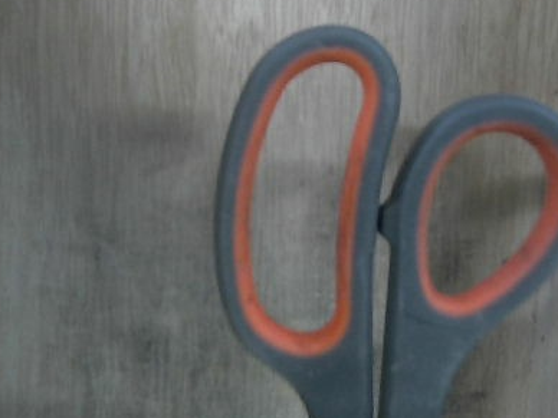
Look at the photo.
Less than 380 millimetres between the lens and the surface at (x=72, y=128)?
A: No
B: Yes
B
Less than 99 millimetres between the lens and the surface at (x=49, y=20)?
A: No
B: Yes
A
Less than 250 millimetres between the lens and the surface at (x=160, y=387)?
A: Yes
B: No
A
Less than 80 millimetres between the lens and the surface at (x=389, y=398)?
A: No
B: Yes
A
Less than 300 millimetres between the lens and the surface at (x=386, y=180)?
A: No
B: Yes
B
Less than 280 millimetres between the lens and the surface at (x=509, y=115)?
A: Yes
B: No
A
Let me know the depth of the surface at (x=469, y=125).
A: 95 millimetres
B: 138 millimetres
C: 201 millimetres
B
